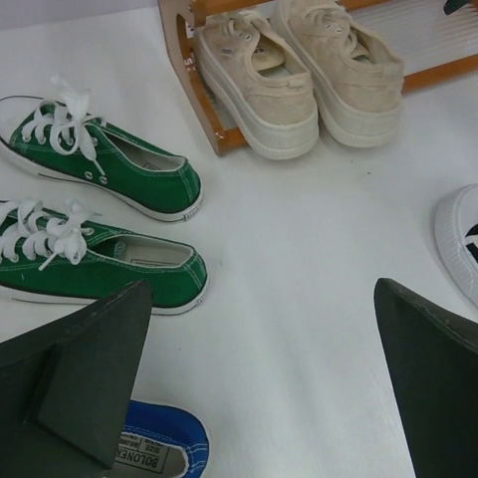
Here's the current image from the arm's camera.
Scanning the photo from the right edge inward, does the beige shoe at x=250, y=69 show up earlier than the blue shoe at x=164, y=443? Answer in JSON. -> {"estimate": "yes"}
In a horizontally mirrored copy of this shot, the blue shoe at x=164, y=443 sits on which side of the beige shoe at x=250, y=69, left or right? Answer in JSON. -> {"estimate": "right"}
